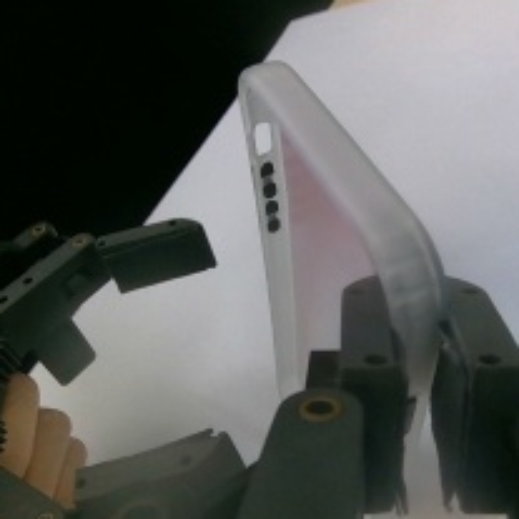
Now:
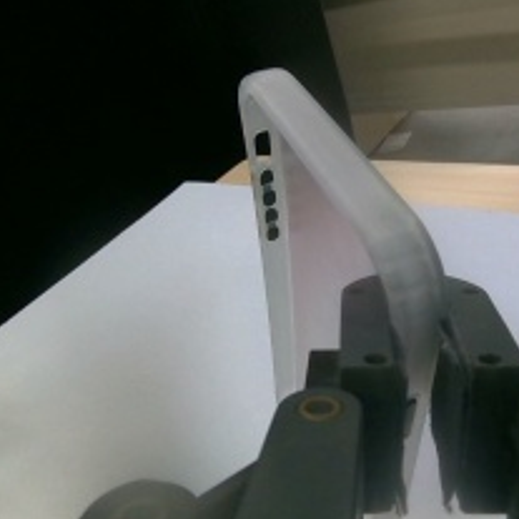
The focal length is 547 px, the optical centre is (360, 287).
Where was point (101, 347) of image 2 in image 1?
[255, 216]
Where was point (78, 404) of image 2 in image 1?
[250, 281]
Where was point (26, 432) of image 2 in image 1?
[205, 319]
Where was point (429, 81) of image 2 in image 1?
out of view
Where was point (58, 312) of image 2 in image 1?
[200, 191]
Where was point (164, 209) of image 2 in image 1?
[278, 54]
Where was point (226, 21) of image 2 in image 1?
out of view
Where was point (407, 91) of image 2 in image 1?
out of view
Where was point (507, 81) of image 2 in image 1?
out of view
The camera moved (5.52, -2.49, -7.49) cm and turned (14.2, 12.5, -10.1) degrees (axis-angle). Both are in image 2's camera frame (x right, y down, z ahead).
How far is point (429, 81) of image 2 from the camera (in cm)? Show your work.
Same point in image 1: out of view, so can't triangulate
Depth ≈ 158.6 cm
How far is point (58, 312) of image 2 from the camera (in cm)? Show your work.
Same point in image 1: (200, 191)
Lens distortion: small
With the camera's turn undone = (200, 191) rotated by (-14.2, -12.5, 10.1) degrees = (73, 285)
Disparity in y = 285 − 312 = -27 px
Pixels from centre = 285 − 287 = -2 px
Depth = (focal length × move down − pixels from centre × move ahead) / disparity = (547 × (-2.49) − (-2) × (-7.49)) / (-27) = (-1362.03 − 14.98) / (-27) = -1377.01 / (-27) = 51.0 cm
